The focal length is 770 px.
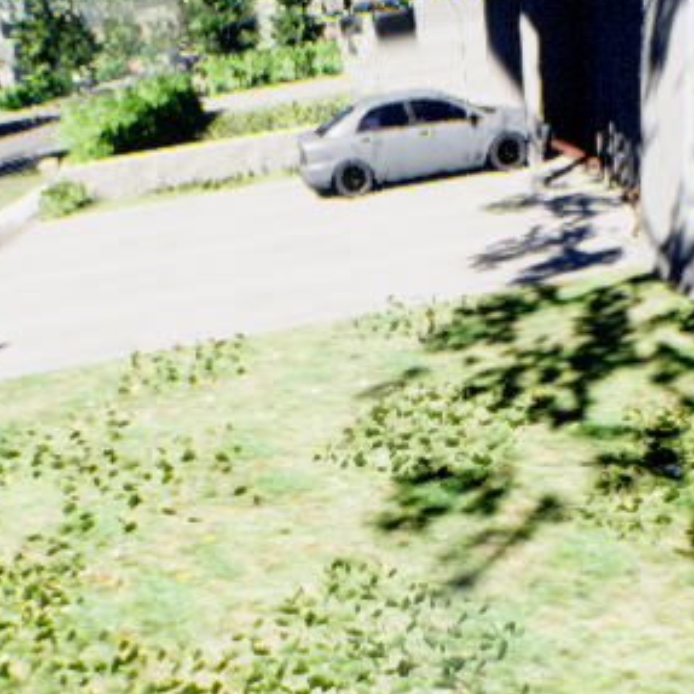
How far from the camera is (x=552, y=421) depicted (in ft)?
20.1

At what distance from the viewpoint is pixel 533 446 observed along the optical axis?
19.2ft

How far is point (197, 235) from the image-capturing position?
14761 millimetres

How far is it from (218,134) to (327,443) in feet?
81.6

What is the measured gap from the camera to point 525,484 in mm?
5360

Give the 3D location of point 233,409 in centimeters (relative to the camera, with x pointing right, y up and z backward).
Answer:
(-105, -64, -744)

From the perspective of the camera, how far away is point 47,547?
5735 millimetres

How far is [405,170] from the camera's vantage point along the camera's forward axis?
15.4m

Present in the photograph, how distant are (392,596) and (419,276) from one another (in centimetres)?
633

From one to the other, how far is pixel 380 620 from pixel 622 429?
2.65 m

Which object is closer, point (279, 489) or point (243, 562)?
point (243, 562)

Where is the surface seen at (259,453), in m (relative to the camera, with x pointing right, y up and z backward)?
(-0.71, -0.93, -6.53)

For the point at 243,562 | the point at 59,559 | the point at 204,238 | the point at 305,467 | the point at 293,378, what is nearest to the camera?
the point at 243,562

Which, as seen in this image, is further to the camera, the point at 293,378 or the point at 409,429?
the point at 293,378

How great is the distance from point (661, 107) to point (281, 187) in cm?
1083

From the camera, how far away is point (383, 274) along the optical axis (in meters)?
10.6

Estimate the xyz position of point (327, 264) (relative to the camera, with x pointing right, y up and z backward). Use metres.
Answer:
(-0.23, 1.09, -11.53)

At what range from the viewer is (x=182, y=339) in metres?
9.53

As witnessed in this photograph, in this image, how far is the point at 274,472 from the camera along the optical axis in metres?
6.18

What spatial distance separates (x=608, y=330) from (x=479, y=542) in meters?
3.63

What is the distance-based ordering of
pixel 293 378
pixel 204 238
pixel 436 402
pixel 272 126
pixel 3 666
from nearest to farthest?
pixel 3 666
pixel 436 402
pixel 293 378
pixel 204 238
pixel 272 126

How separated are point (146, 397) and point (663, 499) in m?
5.26

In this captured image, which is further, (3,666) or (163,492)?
(163,492)
